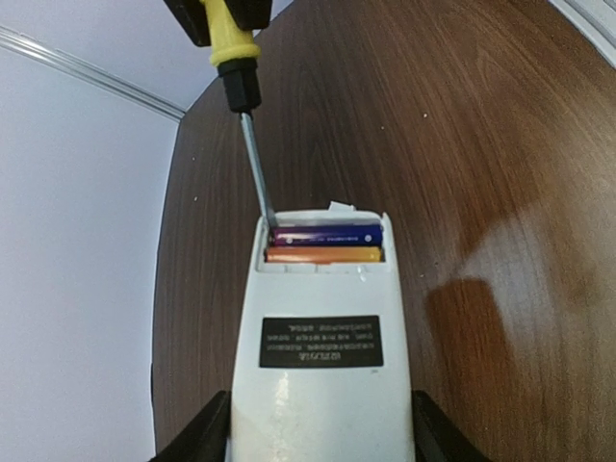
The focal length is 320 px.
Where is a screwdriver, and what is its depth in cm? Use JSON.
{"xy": [236, 52], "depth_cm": 9.3}
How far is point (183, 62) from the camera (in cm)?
65.1
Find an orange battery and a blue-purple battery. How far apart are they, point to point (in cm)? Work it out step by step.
Orange battery: at (321, 255), depth: about 11.9 cm
Blue-purple battery: at (332, 235), depth: about 12.7 cm
Gap across the image: about 0.9 cm
Depth gap = 12.7 - 11.9 = 0.8 cm
Straight-line distance = sqrt(gap across the image^2 + depth gap^2) = sqrt(0.9^2 + 0.8^2) = 1.2 cm
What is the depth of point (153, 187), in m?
0.66
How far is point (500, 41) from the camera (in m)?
0.21
